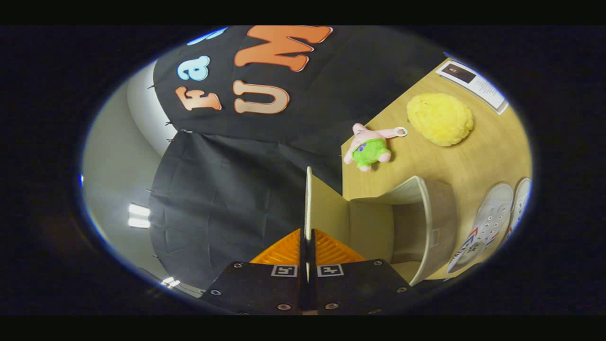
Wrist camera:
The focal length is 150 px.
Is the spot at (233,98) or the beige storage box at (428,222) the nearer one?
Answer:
the beige storage box at (428,222)
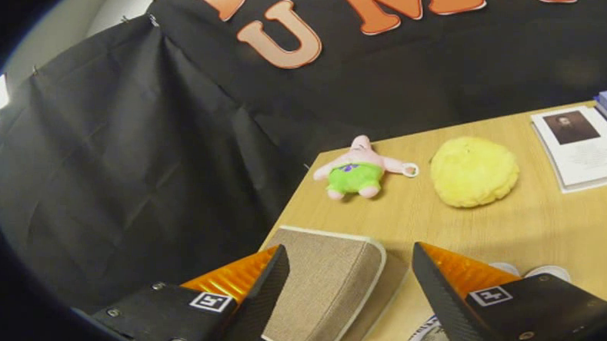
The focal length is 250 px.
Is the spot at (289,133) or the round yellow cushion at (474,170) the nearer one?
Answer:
the round yellow cushion at (474,170)
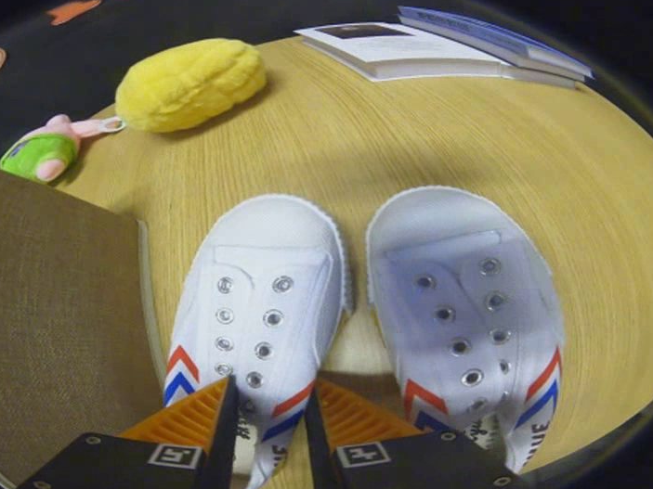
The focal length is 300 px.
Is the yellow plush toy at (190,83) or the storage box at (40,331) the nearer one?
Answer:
the storage box
